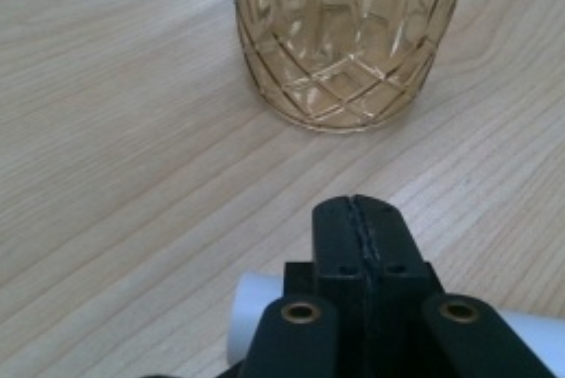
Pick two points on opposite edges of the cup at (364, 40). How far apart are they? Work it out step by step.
Actual span ≈ 6.6 cm
Edges: (241, 40), (439, 40)
Apparent span = 439 - 241 = 198 px
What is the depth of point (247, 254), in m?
0.150
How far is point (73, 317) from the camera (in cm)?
13.9
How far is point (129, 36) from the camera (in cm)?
19.4
